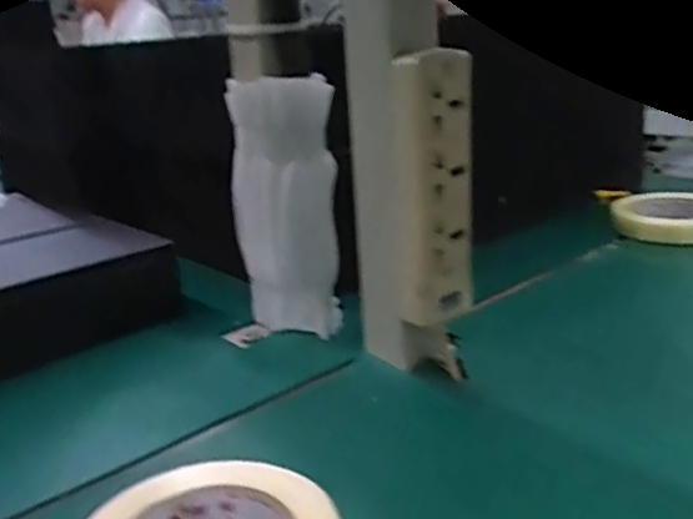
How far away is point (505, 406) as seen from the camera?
50.4cm

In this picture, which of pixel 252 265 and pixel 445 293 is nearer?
pixel 445 293

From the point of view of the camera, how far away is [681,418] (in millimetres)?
526

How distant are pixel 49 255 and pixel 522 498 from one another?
0.470 meters

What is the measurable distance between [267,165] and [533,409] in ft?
0.832

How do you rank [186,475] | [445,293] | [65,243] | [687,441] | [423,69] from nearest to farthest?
[186,475] < [423,69] < [445,293] < [687,441] < [65,243]

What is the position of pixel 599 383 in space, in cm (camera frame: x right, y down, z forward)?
(19.0, 9.3, 54.6)

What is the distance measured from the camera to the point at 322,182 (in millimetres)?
534

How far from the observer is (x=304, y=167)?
0.514m

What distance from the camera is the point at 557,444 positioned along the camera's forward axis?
502mm

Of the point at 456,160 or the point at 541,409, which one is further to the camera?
the point at 541,409

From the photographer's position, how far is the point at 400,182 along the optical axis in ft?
1.474

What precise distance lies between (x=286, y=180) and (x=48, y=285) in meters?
0.199

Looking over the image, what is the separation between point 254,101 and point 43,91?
651mm

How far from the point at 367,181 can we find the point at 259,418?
167mm

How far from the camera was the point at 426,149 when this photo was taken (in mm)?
431

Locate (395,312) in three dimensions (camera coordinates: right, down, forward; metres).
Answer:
(0.032, 0.035, 0.480)

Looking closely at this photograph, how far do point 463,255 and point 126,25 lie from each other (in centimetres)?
165.5

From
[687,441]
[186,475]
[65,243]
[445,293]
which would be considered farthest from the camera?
[65,243]

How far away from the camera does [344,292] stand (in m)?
0.585

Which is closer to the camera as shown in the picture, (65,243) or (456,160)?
(456,160)

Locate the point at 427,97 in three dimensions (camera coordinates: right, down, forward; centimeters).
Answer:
(4.7, -9.3, 42.0)

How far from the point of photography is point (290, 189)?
51.1cm
